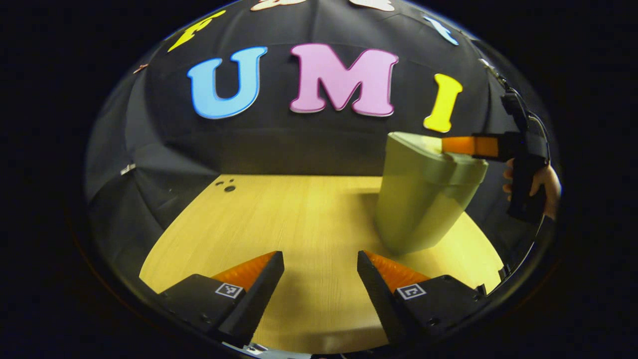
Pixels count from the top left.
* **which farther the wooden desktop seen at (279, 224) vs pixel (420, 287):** the wooden desktop seen at (279, 224)
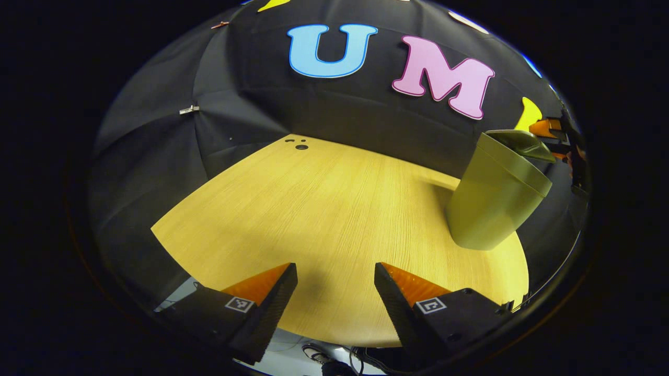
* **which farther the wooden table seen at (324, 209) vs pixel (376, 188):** pixel (376, 188)
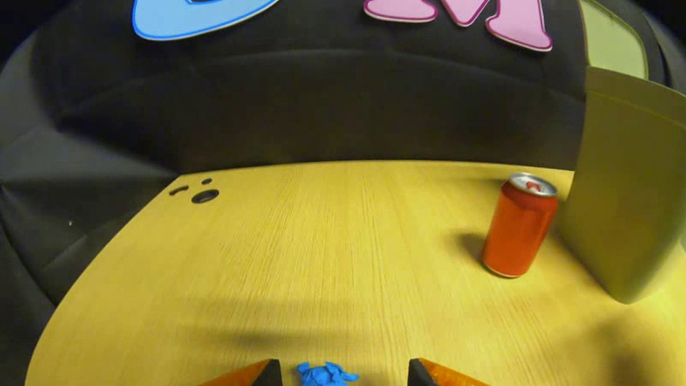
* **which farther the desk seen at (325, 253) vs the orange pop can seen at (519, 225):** the desk
